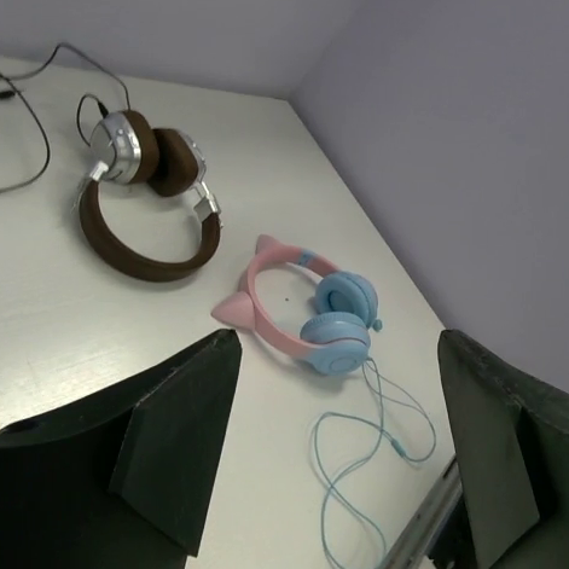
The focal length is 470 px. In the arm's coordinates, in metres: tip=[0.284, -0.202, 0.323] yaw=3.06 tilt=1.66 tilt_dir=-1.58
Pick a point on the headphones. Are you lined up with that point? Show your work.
Headphones: at (334, 342)
Where the gripper would land if lowered vertically: (46, 567)
Offset right in the image ≈ 0.188 m
Offset up in the image ≈ 0.252 m
Image right, in the arm's axes = (cos(yaw), sin(yaw)) = (cos(3.06), sin(3.06)) = (-0.997, 0.082)
Image up, in the arm's axes = (-sin(yaw), cos(yaw)) = (-0.082, -0.997)
Move = offset right × image right + offset up × image up = 0.188 × (-0.997, 0.082) + 0.252 × (-0.082, -0.997) = (-0.208, -0.236) m
Goal = tip + move = (0.284, -0.202) + (-0.208, -0.236) = (0.076, -0.438) m
Length of the move = √((-0.208)² + (-0.236)²) = 0.315 m
Lined up (within 0.02 m)? 0.315 ≥ 0.02, so no
